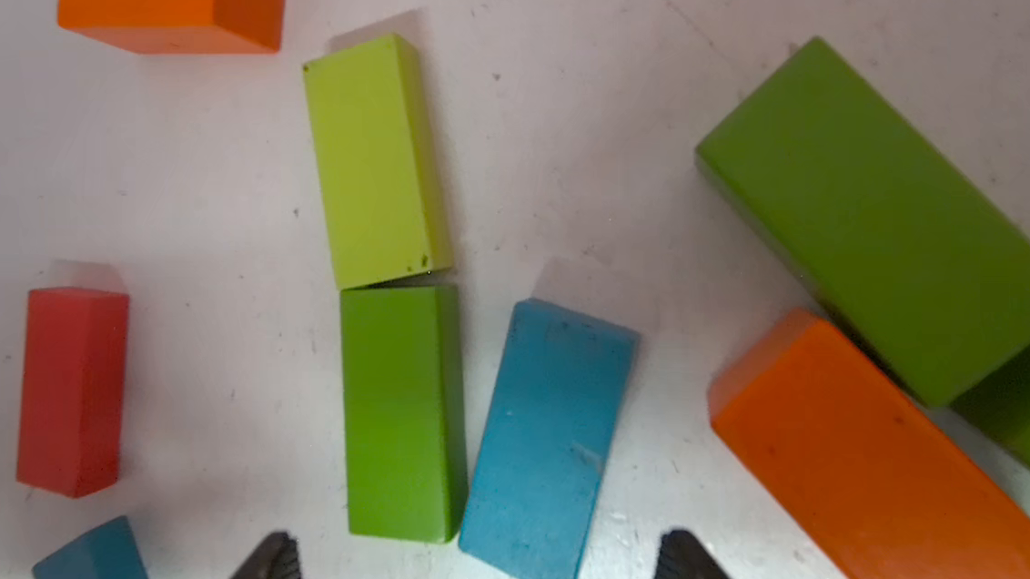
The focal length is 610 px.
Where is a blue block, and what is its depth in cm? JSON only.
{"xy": [548, 445], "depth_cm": 14.7}
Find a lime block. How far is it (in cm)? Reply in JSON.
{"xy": [377, 164], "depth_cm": 16.1}
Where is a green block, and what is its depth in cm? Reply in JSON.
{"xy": [403, 415], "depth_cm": 15.8}
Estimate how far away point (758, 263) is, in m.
0.144
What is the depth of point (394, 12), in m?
0.176
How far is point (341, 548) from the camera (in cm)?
17.8
